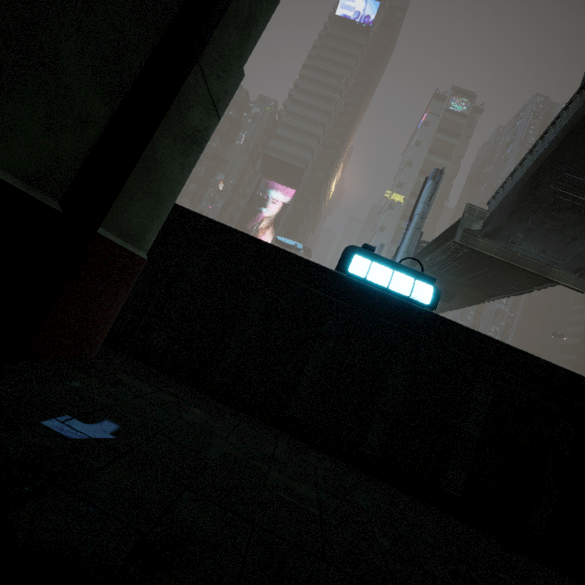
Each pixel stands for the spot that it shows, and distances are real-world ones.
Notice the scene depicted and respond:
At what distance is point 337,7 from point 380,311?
8720 centimetres

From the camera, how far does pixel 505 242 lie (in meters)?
12.3

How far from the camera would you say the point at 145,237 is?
9.70 feet

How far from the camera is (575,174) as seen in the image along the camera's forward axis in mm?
9914

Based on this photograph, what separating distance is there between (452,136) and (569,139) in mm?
72822

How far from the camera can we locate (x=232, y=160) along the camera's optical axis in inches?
2534

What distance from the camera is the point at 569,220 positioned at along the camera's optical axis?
10.9 metres

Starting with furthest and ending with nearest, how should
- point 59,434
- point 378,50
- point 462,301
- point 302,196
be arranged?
1. point 378,50
2. point 302,196
3. point 462,301
4. point 59,434

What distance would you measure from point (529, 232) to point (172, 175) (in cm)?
1382

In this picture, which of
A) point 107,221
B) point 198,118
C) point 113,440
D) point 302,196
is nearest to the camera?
point 113,440

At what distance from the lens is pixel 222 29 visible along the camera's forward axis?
9.06 feet

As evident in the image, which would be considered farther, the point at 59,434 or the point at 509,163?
the point at 509,163

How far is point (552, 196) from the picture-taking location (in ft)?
34.7

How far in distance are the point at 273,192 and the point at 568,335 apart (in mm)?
76347

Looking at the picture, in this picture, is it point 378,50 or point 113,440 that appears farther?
point 378,50

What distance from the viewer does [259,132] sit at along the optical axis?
215ft

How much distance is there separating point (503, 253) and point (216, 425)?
13930 mm

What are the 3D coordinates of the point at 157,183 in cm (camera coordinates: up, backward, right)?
(104, -279, -129)

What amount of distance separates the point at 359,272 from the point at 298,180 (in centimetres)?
6093

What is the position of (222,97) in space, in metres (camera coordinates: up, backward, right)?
(2.13, -3.20, -0.76)

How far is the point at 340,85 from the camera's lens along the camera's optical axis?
6178cm

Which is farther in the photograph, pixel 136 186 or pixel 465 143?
pixel 465 143

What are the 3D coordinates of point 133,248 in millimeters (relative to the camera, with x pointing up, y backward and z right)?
(431, -2844, -1542)
